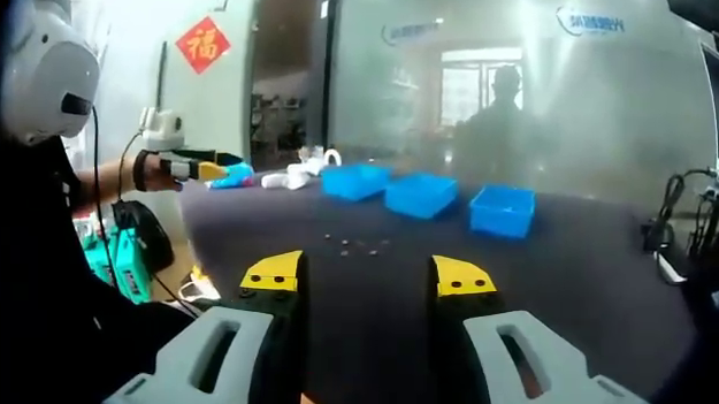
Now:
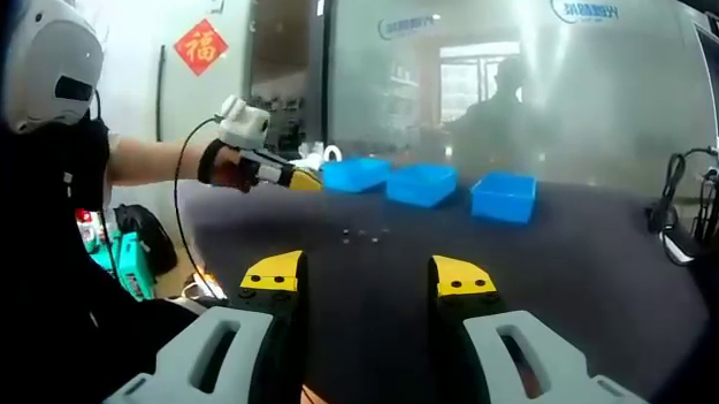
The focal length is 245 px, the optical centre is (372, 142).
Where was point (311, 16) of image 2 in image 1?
[314, 18]
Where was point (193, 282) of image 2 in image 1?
[190, 281]
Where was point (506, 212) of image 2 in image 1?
[504, 224]
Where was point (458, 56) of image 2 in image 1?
[460, 61]
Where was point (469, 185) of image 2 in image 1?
[469, 199]
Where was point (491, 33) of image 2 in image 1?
[495, 42]
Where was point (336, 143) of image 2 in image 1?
[336, 146]
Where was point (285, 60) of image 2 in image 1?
[287, 60]
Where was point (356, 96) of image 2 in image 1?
[357, 99]
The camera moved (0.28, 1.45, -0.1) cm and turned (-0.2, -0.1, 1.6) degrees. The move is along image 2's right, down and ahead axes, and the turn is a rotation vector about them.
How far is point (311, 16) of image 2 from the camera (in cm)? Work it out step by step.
In image 1: (314, 18)
Lens distortion: too large to triangulate
Depth by eye ≈ 106.4 cm
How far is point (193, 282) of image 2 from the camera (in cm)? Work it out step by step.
In image 1: (190, 281)
Lens distortion: too large to triangulate
Depth by eye ≈ 67.0 cm
